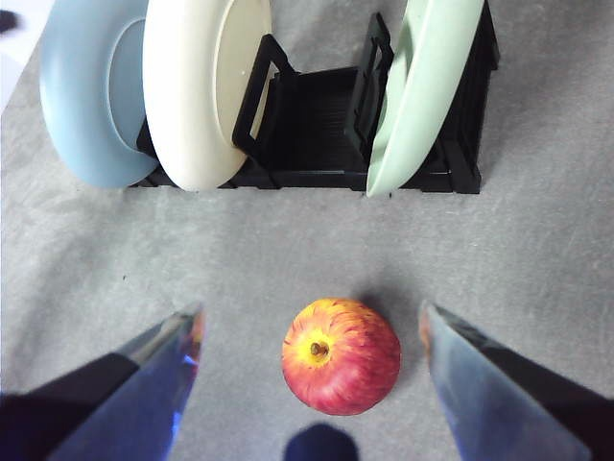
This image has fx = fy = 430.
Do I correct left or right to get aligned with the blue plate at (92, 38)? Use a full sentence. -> For alignment with the blue plate, the direction of travel is left.
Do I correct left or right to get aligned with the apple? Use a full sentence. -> For alignment with the apple, the direction of travel is right.
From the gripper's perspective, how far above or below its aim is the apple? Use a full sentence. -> In the wrist camera image, the vertical offset of the apple from the gripper's pointing line is 85 mm down.
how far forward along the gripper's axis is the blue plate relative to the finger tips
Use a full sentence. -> The axial distance from the jaws to the blue plate is 272 mm.
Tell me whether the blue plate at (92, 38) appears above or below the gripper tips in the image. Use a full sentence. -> In the image, the blue plate at (92, 38) is above the gripper tips.
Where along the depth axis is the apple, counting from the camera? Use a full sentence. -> From the lens, the apple is about 252 mm away.
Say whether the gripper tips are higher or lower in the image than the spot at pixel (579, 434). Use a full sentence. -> In the image, the gripper tips appear higher than the spot at pixel (579, 434).
